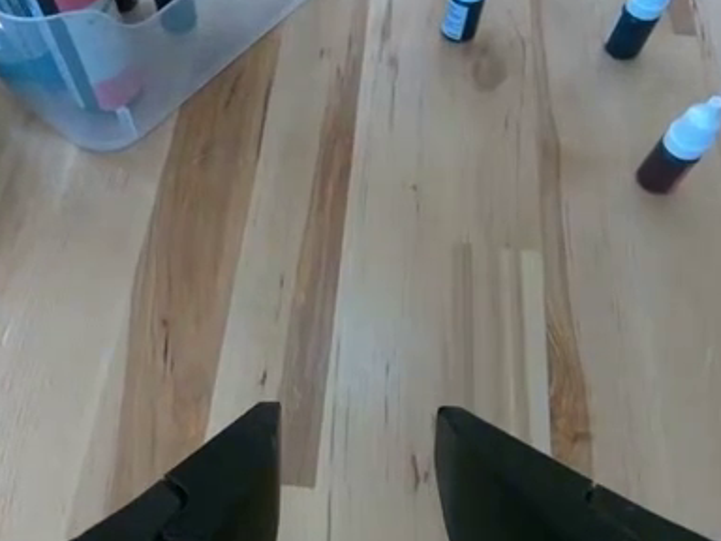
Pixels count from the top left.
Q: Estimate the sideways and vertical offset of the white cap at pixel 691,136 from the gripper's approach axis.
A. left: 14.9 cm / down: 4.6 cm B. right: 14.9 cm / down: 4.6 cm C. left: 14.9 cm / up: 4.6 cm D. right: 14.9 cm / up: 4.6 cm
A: D
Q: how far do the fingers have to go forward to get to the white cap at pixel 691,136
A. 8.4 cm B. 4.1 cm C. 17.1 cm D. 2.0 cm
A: C
